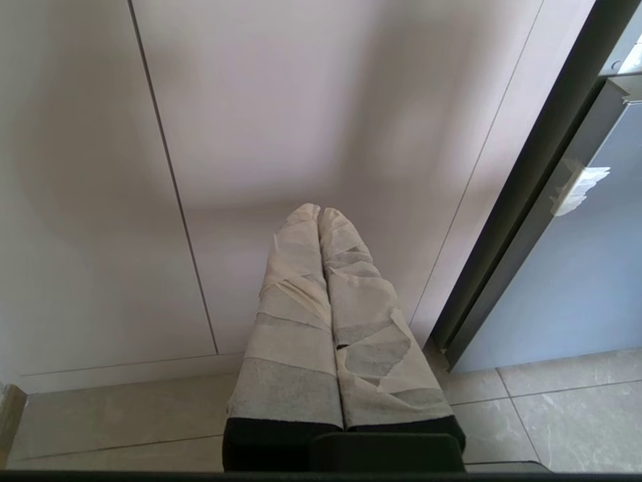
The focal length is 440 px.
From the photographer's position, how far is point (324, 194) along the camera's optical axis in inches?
26.71

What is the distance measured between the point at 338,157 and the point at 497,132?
0.764ft

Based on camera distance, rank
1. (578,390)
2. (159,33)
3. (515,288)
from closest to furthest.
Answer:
(159,33), (515,288), (578,390)

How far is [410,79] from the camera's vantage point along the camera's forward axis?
1.835 ft

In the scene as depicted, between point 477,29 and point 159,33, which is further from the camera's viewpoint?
point 477,29

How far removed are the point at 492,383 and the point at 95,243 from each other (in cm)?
100.5

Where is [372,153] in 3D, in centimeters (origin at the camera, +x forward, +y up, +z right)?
(63.7, 12.5, 7.2)

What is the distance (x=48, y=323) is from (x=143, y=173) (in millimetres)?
430

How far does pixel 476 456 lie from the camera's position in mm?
1032

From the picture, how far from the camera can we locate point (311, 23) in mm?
478

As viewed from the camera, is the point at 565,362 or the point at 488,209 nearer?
the point at 488,209

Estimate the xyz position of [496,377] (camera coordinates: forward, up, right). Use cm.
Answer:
(117.5, -35.3, 44.9)

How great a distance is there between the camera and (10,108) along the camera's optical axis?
0.47 metres

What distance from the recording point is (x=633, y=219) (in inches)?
29.42

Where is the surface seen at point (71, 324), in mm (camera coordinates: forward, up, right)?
(807, -162, -486)

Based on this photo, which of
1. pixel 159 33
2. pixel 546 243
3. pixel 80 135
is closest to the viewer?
pixel 159 33

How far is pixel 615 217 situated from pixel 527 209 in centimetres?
12.5

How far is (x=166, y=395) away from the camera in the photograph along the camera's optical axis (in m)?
1.05

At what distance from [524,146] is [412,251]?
0.25 m

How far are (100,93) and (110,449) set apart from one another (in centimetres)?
83.6

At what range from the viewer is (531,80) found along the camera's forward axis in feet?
1.98

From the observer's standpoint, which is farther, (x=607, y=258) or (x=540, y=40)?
(x=607, y=258)

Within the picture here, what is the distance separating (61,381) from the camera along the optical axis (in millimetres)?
978
